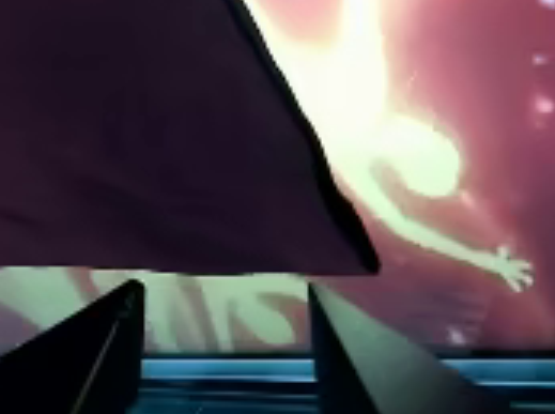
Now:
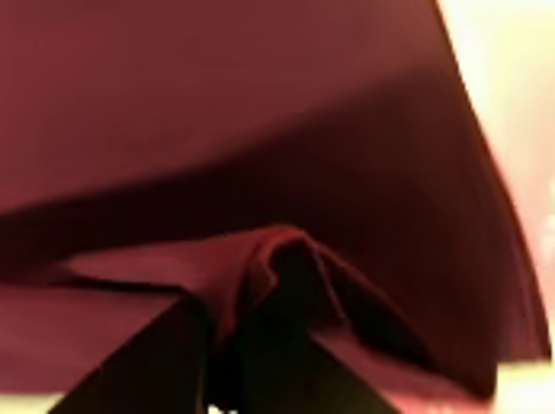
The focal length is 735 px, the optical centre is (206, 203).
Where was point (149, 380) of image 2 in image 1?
on the gripper
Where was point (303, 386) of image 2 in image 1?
on the gripper
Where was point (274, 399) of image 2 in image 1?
on the gripper
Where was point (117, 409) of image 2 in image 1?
on the gripper
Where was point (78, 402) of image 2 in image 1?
on the gripper
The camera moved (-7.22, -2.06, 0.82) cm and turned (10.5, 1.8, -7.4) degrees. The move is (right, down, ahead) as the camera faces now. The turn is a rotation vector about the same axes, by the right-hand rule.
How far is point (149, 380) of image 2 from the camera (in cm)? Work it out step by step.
In image 1: it moves with the camera, so can't triangulate
Depth ~ 11.3 cm
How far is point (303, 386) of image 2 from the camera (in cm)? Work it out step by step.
In image 1: it moves with the camera, so can't triangulate
Depth ~ 11.2 cm
